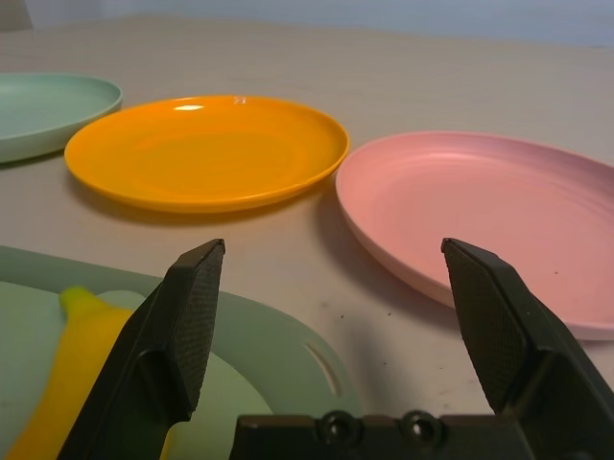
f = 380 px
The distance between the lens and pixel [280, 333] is 6 in.
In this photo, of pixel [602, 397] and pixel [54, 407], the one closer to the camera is pixel [602, 397].
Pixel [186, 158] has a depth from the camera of 11 in.
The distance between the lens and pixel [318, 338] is 6 in.
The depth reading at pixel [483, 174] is 10 in.
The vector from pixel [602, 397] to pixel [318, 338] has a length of 4 in.
